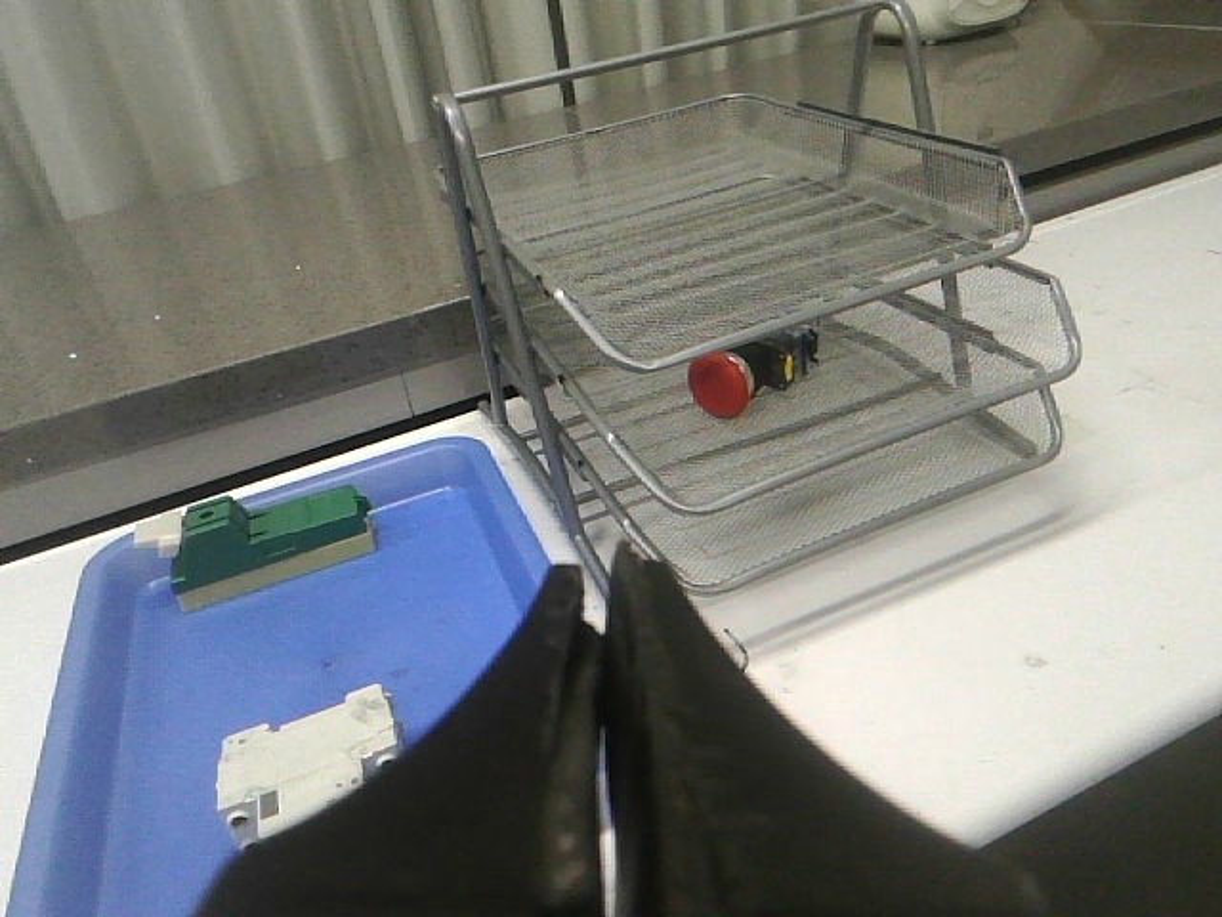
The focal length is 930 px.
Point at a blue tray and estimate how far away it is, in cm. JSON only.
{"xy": [125, 830], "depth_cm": 43.8}
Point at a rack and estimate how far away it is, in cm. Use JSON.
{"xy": [659, 239], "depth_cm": 59.1}
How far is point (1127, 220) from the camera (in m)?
0.901
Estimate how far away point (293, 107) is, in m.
1.215
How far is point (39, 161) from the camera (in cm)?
112.7
